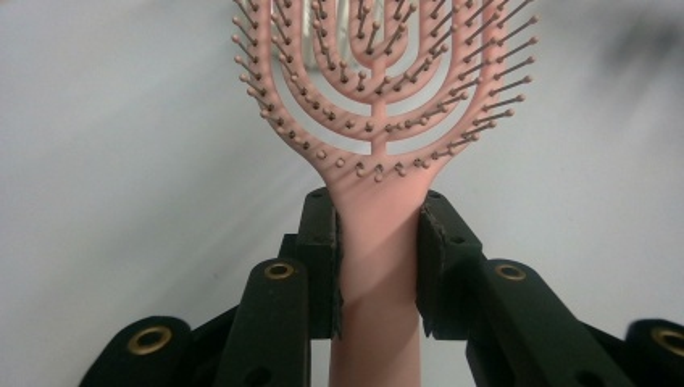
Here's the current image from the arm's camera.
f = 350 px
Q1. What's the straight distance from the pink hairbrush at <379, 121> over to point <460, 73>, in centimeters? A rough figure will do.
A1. about 2 cm

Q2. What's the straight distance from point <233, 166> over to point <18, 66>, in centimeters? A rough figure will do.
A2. about 16 cm

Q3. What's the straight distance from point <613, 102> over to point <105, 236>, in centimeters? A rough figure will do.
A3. about 38 cm

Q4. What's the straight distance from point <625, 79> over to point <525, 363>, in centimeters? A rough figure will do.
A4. about 35 cm

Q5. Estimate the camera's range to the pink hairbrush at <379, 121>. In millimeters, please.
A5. about 82 mm

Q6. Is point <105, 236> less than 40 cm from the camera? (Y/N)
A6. Y

